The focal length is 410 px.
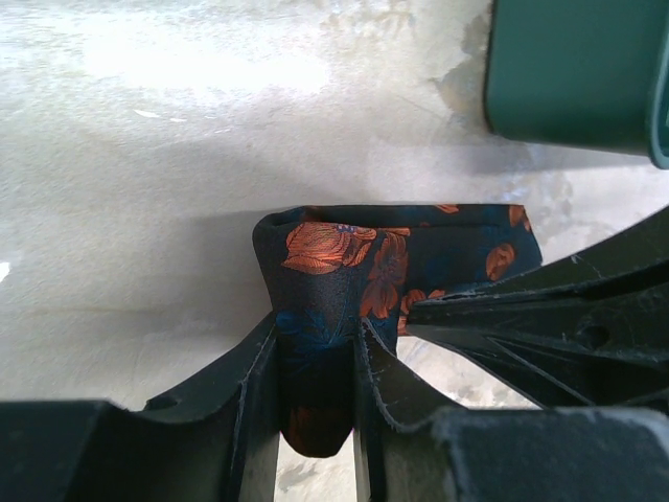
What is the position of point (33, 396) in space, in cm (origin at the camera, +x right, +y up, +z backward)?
(-10.4, -4.8, -13.6)

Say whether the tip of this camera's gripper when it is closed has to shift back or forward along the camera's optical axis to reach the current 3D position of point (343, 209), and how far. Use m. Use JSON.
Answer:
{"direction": "forward", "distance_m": 0.029}

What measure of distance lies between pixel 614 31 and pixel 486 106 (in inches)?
2.71

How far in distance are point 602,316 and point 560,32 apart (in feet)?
0.395

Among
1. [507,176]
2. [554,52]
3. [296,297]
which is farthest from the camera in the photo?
[507,176]

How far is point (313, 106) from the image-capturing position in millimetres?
164

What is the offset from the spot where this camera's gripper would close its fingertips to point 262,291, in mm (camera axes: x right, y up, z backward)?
(-25, 9, -26)

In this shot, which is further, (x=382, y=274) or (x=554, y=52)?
(x=554, y=52)

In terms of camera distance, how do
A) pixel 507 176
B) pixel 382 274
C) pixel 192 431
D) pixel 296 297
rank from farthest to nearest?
pixel 507 176, pixel 382 274, pixel 296 297, pixel 192 431

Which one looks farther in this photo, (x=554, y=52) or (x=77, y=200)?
(x=554, y=52)

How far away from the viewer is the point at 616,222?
0.343m

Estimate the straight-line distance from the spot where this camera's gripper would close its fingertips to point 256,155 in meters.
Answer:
0.068

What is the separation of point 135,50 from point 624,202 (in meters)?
0.374

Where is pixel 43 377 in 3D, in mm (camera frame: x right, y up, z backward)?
(-101, -41, -136)

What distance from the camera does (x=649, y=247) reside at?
125mm

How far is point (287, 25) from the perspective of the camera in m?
0.150

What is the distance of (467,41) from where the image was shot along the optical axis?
20.0 cm

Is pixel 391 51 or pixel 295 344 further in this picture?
pixel 391 51

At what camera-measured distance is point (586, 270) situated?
139 millimetres

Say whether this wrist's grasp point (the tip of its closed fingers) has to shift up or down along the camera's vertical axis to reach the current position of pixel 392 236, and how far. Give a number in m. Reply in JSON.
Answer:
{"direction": "up", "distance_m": 0.030}

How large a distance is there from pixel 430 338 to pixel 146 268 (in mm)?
122

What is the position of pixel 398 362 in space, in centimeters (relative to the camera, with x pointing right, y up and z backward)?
(1.4, -2.6, -9.7)

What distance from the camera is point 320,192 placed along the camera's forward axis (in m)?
0.177

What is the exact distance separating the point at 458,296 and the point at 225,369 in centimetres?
11.1

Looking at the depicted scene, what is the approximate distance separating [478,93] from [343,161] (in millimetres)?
90

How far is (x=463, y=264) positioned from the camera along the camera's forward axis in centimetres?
20.9

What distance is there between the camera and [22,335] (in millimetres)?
130
